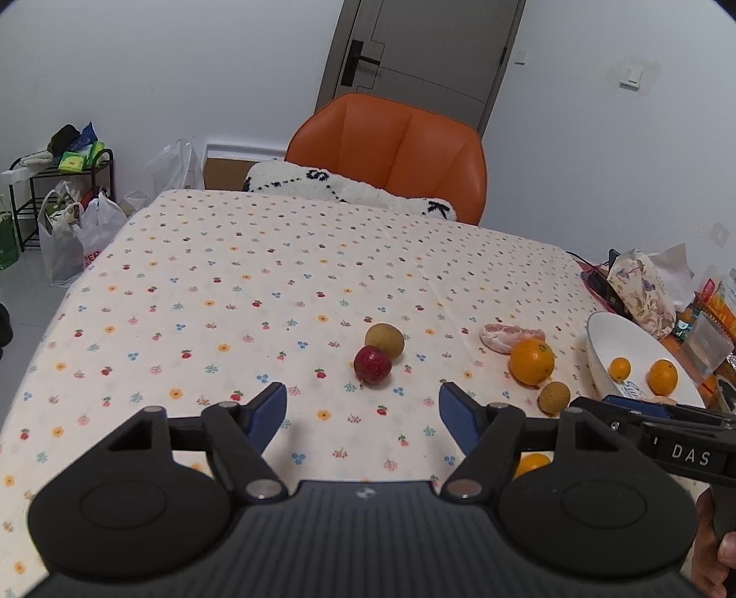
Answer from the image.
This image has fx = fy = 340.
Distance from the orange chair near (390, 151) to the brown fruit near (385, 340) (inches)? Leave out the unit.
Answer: 27.0
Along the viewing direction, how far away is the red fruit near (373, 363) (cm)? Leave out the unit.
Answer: 21.1
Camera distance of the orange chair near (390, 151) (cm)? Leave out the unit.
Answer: 78.0
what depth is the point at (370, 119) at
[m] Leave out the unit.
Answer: 0.749
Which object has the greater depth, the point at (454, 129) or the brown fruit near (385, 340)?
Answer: point at (454, 129)
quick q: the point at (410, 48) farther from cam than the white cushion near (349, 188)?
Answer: Yes.
